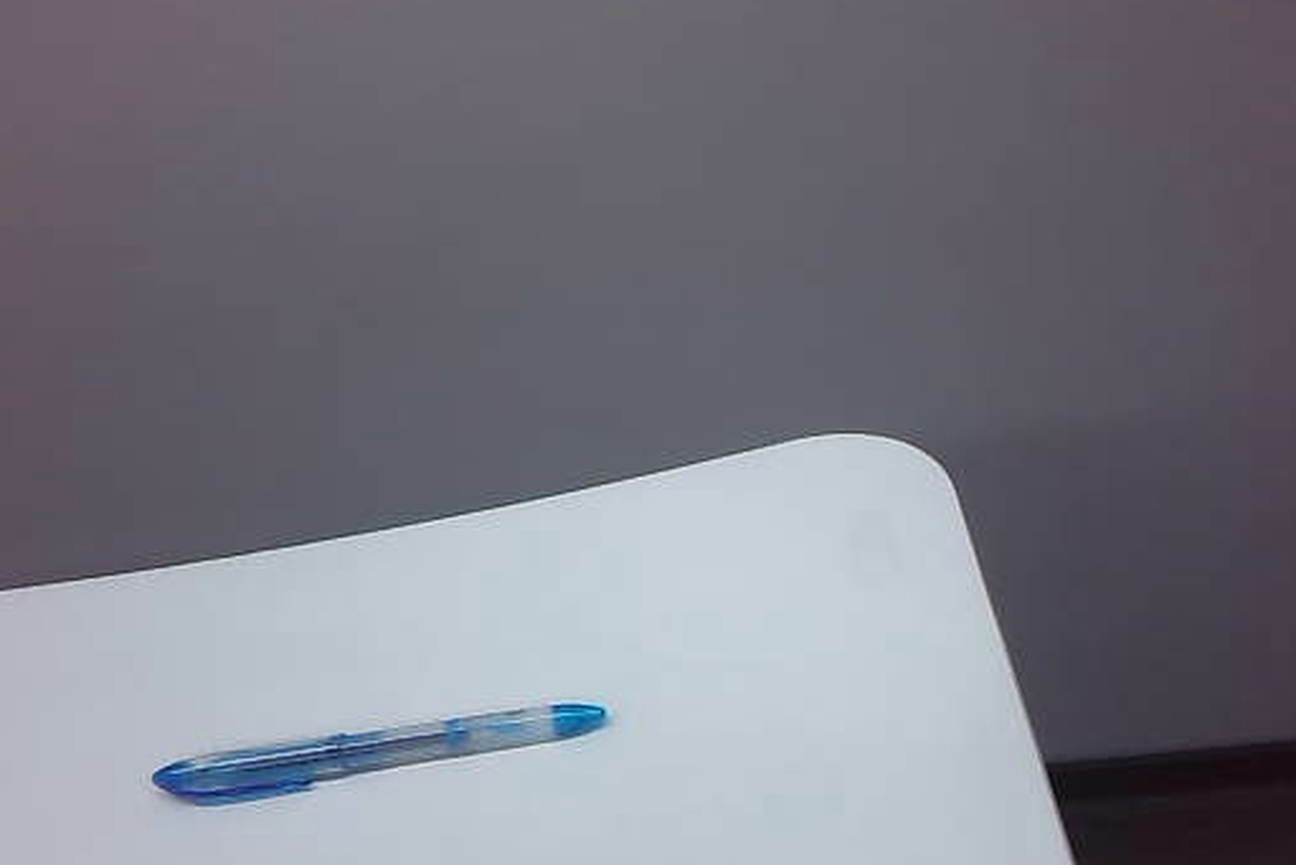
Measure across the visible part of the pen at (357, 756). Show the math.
Physical size ≈ 15.3 cm
Endpoints: (159, 788), (605, 717)
Size in the image = √((605 − 159)² + (788 − 717)²) = 452 px
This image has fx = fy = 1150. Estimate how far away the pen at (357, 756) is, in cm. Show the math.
Depth = focal length × physical size ÷ size in the image = 1150 × 15.3 ÷ 452 = 38.9 cm
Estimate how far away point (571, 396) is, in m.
0.833
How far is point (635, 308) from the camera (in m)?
0.789
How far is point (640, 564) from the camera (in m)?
0.445
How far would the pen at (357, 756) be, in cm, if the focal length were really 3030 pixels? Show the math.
Depth = focal length × physical size ÷ size in the image = 3030 × 15.3 ÷ 452 = 102.6 cm
